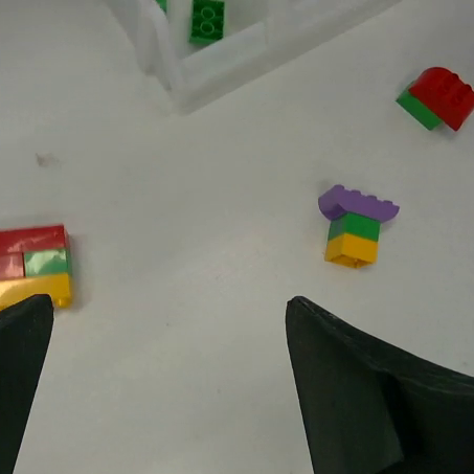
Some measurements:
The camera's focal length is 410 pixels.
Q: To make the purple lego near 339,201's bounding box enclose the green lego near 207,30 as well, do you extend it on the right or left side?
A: Left.
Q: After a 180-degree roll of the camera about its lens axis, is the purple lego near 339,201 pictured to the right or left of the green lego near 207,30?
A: Left.
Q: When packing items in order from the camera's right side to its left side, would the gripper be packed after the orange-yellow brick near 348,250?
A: Yes.
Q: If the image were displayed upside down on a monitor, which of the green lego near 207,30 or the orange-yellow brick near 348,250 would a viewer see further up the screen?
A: The orange-yellow brick.
